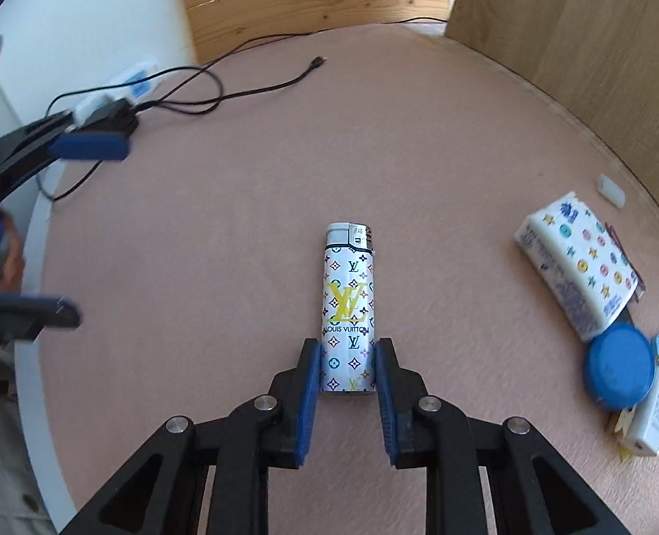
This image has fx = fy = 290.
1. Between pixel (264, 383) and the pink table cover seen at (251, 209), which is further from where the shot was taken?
pink table cover seen at (251, 209)
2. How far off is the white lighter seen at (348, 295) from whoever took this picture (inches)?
4.9
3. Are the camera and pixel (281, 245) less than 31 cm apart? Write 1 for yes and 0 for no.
1
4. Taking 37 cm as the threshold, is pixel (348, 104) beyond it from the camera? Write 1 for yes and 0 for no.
0
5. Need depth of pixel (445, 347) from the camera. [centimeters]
12.7
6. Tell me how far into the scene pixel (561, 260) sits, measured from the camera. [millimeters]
116
